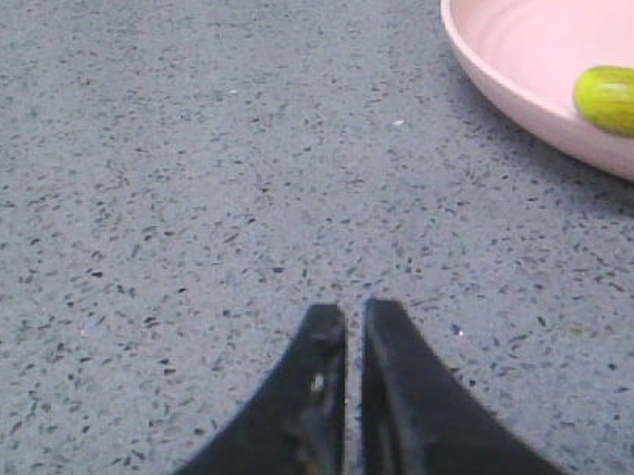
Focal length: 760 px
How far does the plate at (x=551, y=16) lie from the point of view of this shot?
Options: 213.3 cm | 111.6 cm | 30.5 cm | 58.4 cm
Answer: 30.5 cm
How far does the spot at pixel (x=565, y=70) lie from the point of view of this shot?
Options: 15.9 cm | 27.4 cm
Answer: 27.4 cm
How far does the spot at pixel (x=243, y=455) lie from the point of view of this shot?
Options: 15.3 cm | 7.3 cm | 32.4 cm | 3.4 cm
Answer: 7.3 cm
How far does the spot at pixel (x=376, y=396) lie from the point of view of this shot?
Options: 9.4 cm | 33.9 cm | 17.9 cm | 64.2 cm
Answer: 9.4 cm
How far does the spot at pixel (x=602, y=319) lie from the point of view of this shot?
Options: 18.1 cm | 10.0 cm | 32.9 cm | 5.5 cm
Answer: 18.1 cm
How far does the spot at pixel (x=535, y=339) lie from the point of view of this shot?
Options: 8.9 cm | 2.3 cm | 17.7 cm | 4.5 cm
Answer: 17.7 cm
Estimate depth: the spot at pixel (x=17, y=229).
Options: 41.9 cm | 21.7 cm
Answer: 21.7 cm
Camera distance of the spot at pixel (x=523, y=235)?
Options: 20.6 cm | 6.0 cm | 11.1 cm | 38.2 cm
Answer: 20.6 cm
